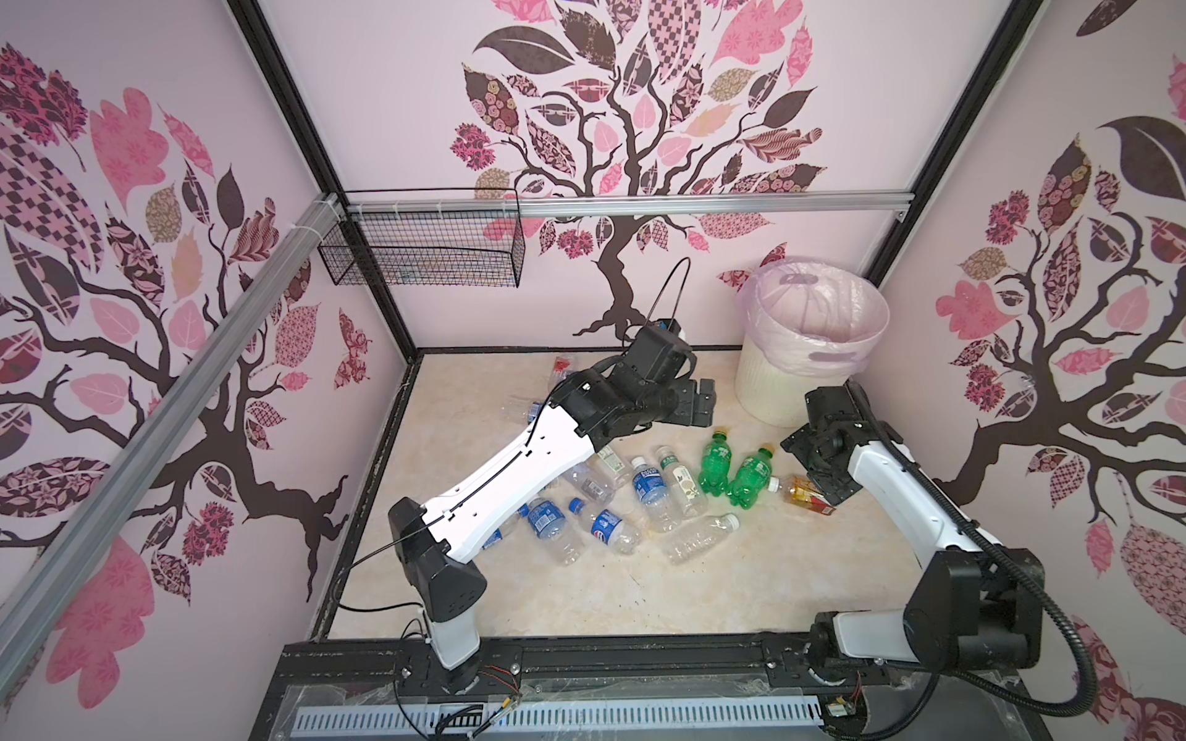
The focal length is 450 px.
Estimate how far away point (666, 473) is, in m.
0.942
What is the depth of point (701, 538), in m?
0.894
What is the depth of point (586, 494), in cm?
92.0
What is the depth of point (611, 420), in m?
0.476
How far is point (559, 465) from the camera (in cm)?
48.0
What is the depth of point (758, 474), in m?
0.930
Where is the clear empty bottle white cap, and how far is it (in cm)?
(700, 533), 89.3 cm
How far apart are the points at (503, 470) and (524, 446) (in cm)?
3.2
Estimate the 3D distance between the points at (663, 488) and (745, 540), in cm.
19.1
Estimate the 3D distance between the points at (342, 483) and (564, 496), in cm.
47.6
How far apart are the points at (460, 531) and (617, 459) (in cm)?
54.4
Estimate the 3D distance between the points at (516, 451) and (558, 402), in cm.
7.0
